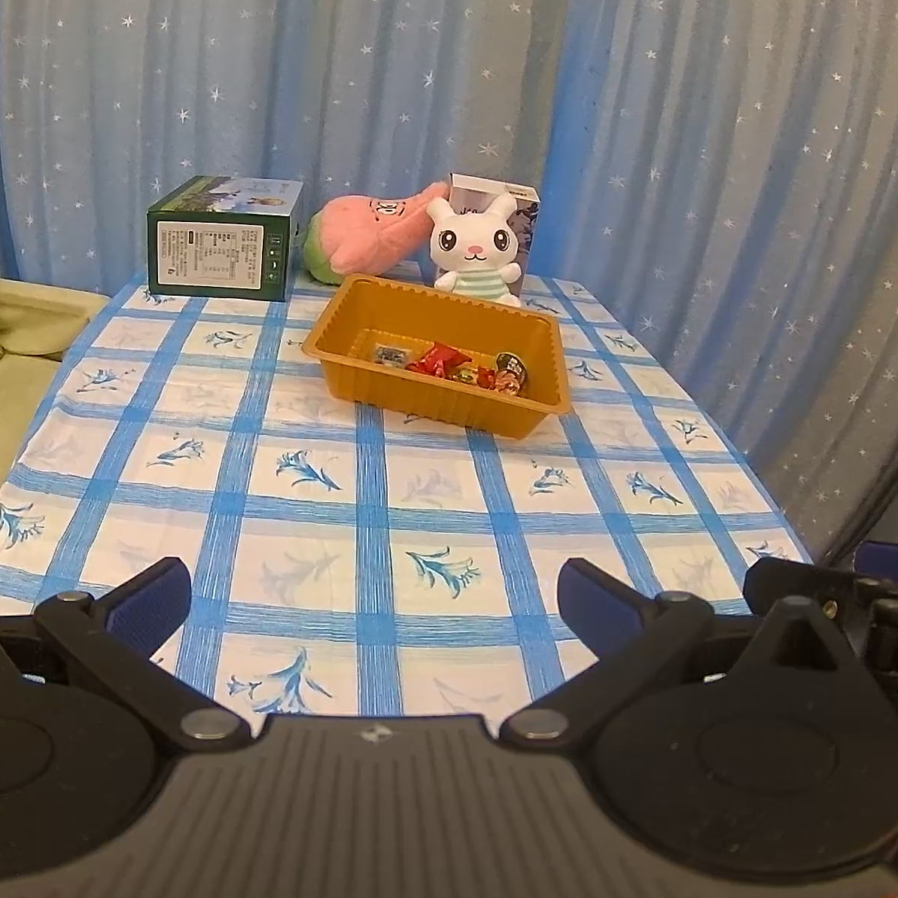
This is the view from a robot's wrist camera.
[request] For the part of the green carton located at (220, 248) to be kept by the crop, which half of the frame should be trimmed off, right or left?
[reply] right
[request] If the green carton located at (220, 248) were pushed sideways toward the image's nearest edge, would it go right or left?
[reply] left
